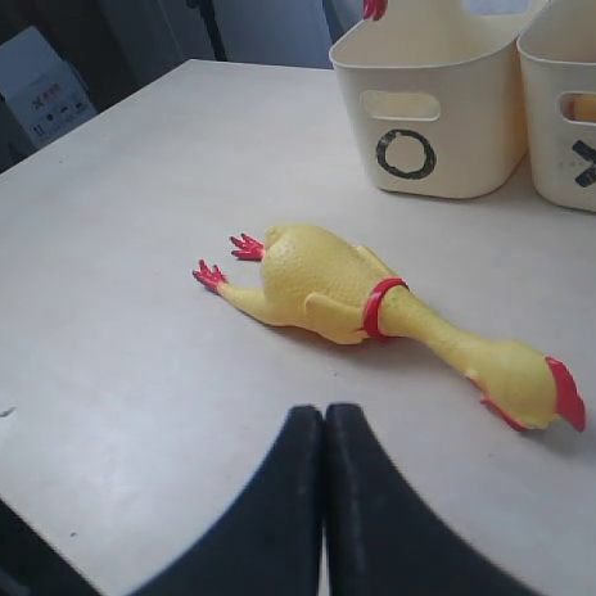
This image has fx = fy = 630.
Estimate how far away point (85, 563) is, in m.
0.42
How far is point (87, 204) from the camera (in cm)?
81.2
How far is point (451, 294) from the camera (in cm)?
52.3
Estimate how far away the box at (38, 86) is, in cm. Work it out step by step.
True span ≈ 20.0 cm
Edge pixels: (9, 107), (69, 65)
Span in the image = √((69 − 9)² + (107 − 65)²) = 73 px
Distance from the camera = focal length × true span ÷ span in the image = 630 × 20.0 ÷ 73 = 172.6 cm
